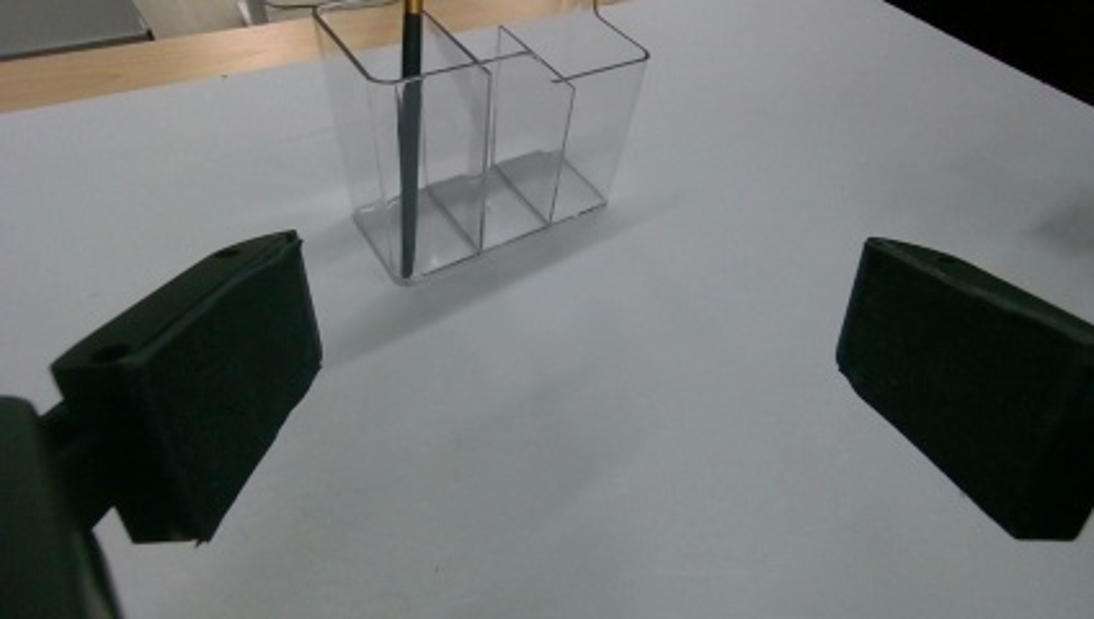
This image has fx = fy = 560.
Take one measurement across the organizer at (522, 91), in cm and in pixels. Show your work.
Actual size ≈ 13.0 cm
Edges: (342, 149), (636, 93)
Apparent size = sqrt((636 - 342)^2 + (149 - 93)^2) = 299 px
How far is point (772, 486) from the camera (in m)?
0.22
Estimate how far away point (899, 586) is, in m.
0.20
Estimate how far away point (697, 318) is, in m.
0.27
